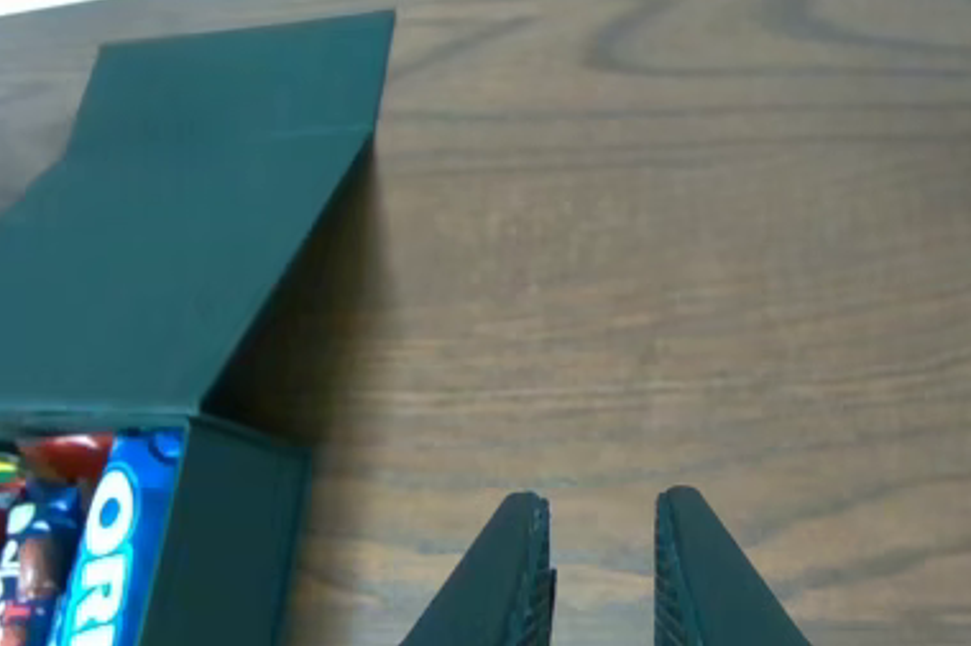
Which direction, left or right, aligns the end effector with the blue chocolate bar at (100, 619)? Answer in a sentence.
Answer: From the hand's current position, the blue chocolate bar at (100, 619) is to the left.
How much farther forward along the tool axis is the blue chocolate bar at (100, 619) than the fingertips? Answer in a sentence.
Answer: The blue chocolate bar at (100, 619) lies ahead of the gripper tips, along the gripper axis, by 13.2 cm.
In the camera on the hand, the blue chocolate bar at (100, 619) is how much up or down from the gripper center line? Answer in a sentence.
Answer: Viewed through the wrist-mounted camera, the blue chocolate bar at (100, 619) is displaced vertically from the gripper's boresight by 16.4 cm down.
